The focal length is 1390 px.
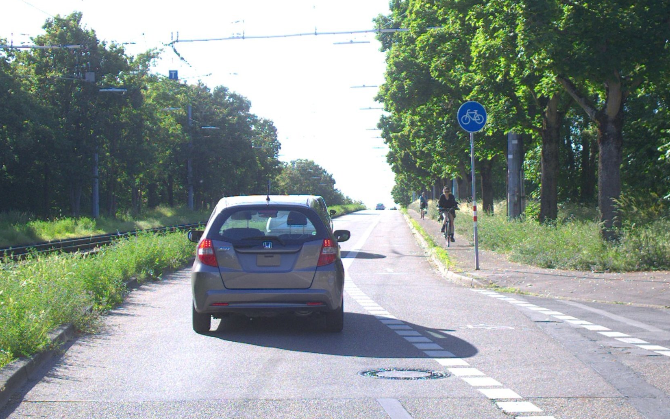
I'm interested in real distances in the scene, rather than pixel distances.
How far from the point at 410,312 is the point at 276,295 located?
4.01 meters

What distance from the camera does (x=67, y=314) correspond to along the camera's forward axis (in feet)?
47.9

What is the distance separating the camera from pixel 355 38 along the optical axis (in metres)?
59.5

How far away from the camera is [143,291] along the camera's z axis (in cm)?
2105

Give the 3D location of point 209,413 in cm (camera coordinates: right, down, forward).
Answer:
(-86, 139, 961)

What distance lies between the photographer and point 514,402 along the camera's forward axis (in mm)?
10123

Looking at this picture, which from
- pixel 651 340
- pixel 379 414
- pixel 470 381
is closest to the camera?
pixel 379 414

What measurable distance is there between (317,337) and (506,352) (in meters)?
2.32

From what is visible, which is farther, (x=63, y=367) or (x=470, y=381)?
(x=63, y=367)

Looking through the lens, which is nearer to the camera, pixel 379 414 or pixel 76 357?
pixel 379 414

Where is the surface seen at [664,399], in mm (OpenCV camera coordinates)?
(2435, 1393, 10281)

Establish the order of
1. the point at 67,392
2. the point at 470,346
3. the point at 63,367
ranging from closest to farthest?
the point at 67,392 < the point at 63,367 < the point at 470,346

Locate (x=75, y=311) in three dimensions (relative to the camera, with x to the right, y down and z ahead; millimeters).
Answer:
(-2805, 1092, 15053)

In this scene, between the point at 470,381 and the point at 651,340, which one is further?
the point at 651,340

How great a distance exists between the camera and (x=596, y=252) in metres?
25.9

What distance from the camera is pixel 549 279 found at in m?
24.0

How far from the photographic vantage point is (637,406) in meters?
9.96

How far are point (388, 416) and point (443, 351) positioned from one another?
13.3 ft

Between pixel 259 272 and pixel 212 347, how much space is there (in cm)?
99

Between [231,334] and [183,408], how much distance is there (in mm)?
5163

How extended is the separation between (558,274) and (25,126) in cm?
5809

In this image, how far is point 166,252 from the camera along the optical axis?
26.3 meters

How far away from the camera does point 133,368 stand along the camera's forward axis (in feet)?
39.2
